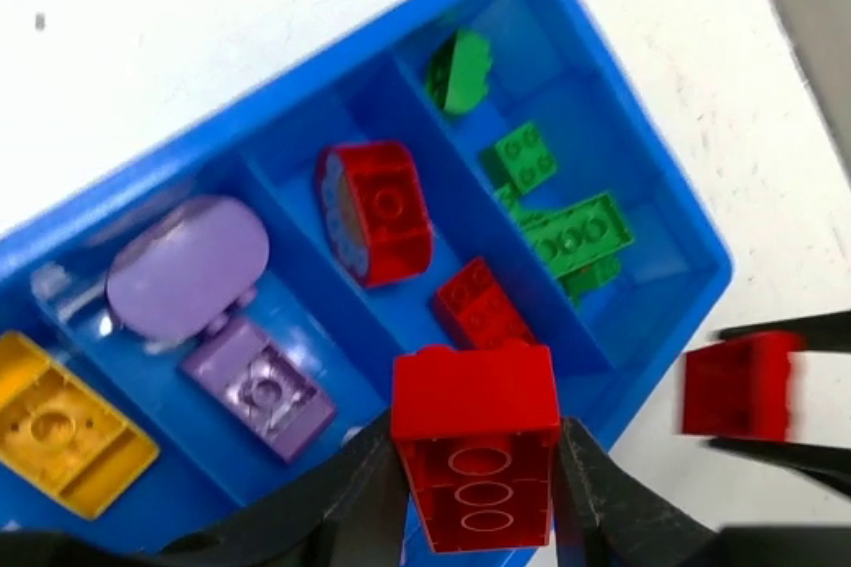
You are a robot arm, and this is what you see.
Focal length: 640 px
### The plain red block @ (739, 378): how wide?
~3.4 centimeters

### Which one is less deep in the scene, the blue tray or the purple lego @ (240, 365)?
the purple lego

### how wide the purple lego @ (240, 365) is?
~3.1 centimeters

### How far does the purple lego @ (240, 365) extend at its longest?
~5.9 centimeters

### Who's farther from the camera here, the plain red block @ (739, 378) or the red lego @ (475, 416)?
the plain red block

